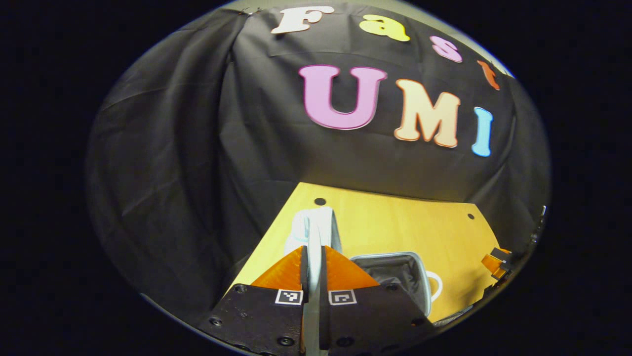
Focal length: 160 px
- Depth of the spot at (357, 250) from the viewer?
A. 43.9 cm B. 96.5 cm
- A. 43.9 cm
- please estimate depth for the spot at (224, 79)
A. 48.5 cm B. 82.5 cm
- A. 48.5 cm
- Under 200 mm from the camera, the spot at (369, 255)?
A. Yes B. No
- B. No
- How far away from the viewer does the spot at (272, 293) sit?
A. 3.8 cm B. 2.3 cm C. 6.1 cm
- C. 6.1 cm
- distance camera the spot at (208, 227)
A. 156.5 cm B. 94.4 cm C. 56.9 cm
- C. 56.9 cm
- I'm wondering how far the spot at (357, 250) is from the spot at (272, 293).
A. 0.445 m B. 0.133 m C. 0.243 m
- A. 0.445 m
